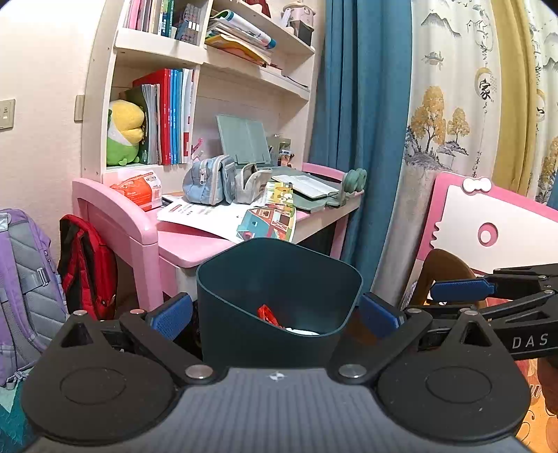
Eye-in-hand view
Input: How far from the camera would you say the dark teal trash bin seen at [279, 299] is?
Output: 20.1 in.
Input: How far from the camera would you say the spot at pixel [137, 257] is?
Output: 15.5 in.
Input: How far from the camera would you say the spot at pixel [269, 429] is?
Output: 1.6 in.
Input: How far from the camera would you say the spot at pixel [475, 209] is?
Output: 36.8 in.
